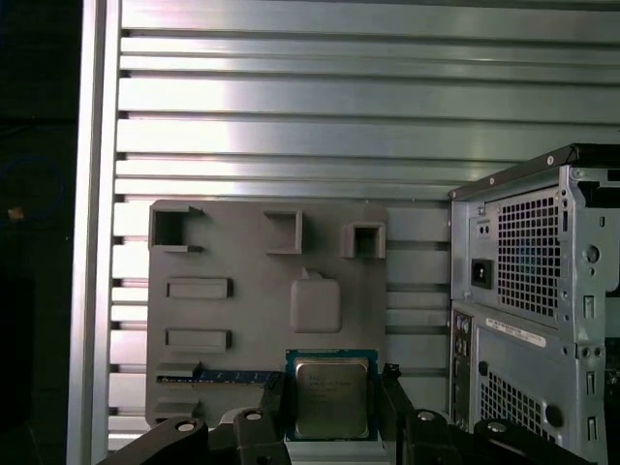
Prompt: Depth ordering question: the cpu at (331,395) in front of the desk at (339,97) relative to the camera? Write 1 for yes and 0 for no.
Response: 1

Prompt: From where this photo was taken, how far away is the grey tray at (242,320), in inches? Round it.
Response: about 14 inches

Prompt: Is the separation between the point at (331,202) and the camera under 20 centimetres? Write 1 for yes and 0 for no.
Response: 0

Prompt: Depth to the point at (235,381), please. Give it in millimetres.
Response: about 332 millimetres

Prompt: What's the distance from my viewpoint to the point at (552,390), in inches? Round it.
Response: about 8 inches

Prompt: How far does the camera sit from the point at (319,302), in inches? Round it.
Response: about 8 inches

